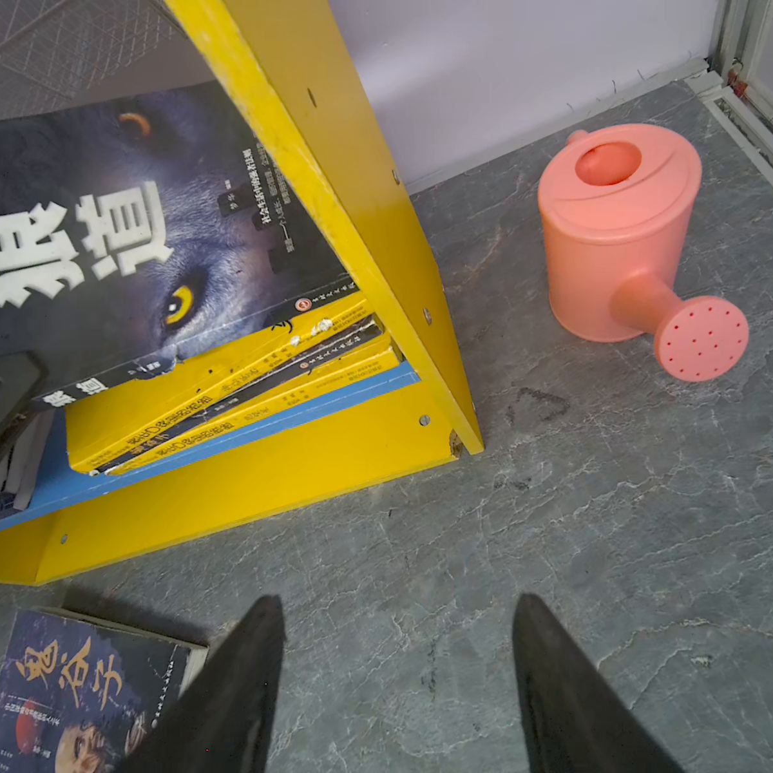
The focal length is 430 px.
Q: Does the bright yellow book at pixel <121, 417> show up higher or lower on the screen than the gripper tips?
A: Higher.
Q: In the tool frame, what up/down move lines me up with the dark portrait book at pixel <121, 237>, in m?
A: 0.043 m up.
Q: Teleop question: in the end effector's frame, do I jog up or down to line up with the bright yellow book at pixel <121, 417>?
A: Down.
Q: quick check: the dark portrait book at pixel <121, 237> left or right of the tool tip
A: Left.
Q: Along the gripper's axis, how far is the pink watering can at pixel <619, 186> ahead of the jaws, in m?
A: 0.231 m.
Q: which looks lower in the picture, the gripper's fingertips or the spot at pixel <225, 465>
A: The gripper's fingertips.
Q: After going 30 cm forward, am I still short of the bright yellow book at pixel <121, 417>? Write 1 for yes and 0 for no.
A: 0
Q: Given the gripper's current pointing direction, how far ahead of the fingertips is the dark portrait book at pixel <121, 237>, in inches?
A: 7.0 in.
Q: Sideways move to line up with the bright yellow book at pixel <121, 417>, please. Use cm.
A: 16.0 cm to the left.
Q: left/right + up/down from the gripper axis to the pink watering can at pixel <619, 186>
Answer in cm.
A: 14.4 cm to the right; 6.2 cm up.
